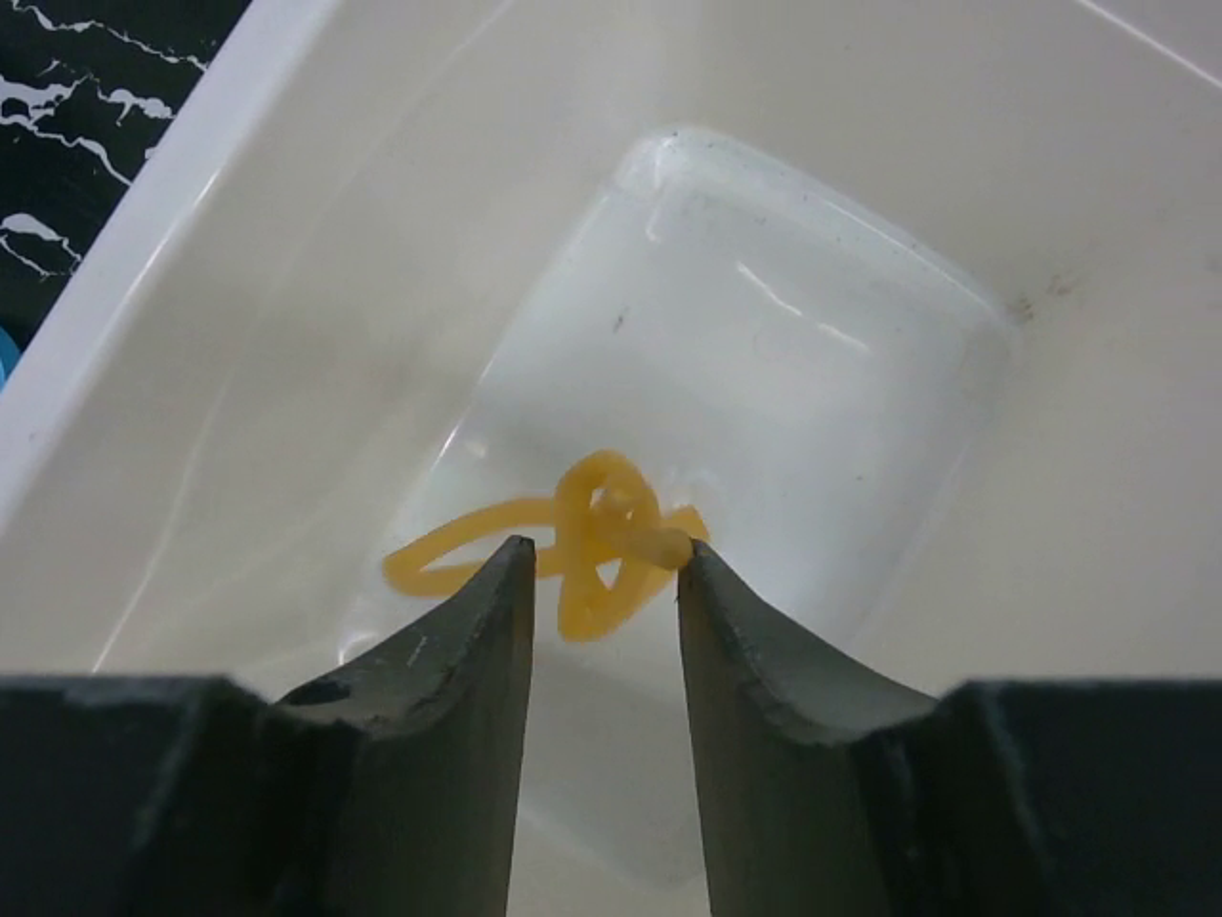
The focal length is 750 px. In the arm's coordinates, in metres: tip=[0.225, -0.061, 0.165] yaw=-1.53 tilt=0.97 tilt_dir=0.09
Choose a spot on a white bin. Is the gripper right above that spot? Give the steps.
White bin: pixel (957, 469)
Going straight down, the gripper lands at: (645, 552)
Offset right in the picture ≈ 0.125 m
Offset up in the picture ≈ 0.032 m
Picture right, in the arm's axes = (cos(yaw), sin(yaw)) = (cos(-1.53), sin(-1.53)) = (0.041, -0.999)
Picture up, in the arm's axes = (-sin(yaw), cos(yaw)) = (0.999, 0.041)
Move = offset right * picture right + offset up * picture up = 0.125 * (0.041, -0.999) + 0.032 * (0.999, 0.041) = (0.037, -0.124) m
Goal = tip + move = (0.225, -0.061) + (0.037, -0.124) = (0.262, -0.185) m
Distance to move = sqrt(0.037^2 + (-0.124)^2) = 0.129 m
Lined up (within 0.02 m)? 0.129 >= 0.02, so no
